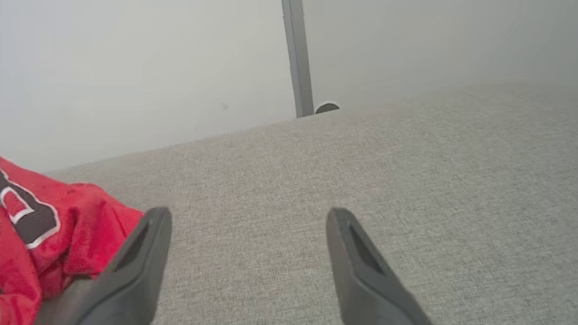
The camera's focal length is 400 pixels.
range to the surface at column 157, row 176 (cm) ... 31.4
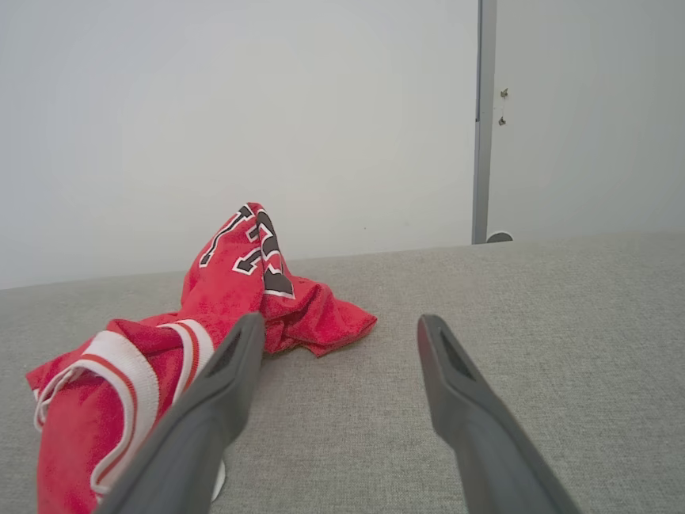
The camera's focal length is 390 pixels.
range to the surface at column 454, row 279 (cm) ... 34.2
